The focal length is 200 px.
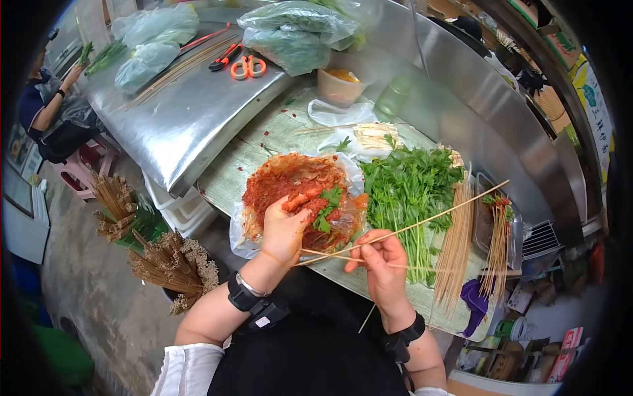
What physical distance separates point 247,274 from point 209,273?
0.34m

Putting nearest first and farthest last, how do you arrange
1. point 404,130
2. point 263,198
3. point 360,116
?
1. point 263,198
2. point 360,116
3. point 404,130

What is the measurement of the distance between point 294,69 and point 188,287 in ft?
2.36

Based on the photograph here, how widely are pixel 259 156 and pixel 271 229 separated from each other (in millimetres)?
241

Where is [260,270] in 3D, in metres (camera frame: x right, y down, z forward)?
(-0.073, 0.102, 0.263)

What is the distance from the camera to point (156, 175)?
281 mm

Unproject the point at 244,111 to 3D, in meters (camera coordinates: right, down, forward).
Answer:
(-0.142, -0.178, 0.379)

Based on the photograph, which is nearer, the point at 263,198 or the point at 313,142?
the point at 263,198

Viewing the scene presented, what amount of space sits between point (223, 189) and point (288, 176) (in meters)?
0.15

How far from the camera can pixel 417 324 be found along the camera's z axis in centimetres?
25.1

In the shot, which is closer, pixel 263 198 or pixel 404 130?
pixel 263 198

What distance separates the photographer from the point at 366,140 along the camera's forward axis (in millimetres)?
481

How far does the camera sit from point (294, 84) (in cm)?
56.3

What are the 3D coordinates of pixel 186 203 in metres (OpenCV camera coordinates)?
(-0.524, 0.024, 0.725)

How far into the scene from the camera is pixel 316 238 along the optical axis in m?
0.40

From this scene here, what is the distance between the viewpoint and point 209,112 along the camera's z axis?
0.35 metres

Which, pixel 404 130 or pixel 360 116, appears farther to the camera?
pixel 404 130

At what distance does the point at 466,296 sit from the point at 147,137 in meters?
0.88

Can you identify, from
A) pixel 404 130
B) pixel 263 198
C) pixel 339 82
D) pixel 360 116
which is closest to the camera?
pixel 263 198

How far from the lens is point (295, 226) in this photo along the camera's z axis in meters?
0.28

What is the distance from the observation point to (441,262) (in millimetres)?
436

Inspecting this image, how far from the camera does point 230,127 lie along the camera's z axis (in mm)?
367

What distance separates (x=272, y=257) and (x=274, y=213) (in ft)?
0.20
